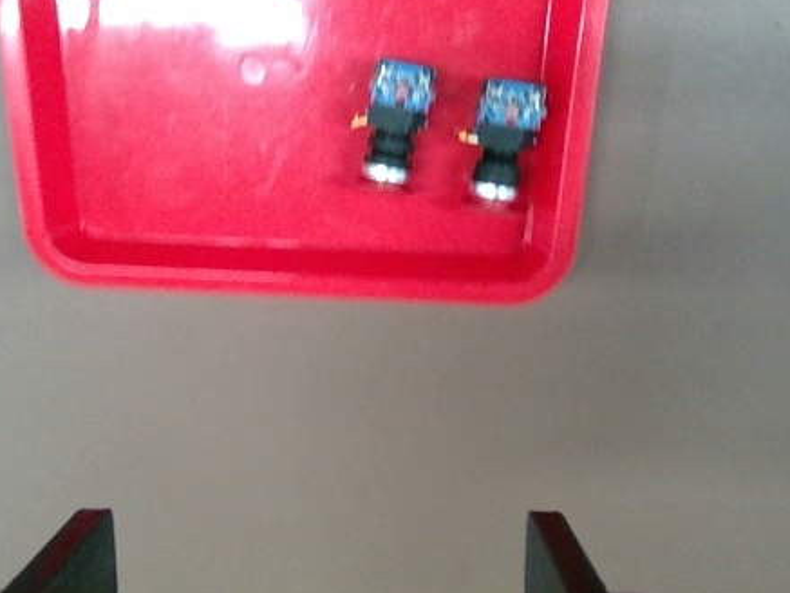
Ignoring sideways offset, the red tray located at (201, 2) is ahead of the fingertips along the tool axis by 25.7 cm.
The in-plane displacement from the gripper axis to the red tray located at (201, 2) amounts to 8.5 cm to the left and 20.6 cm up.
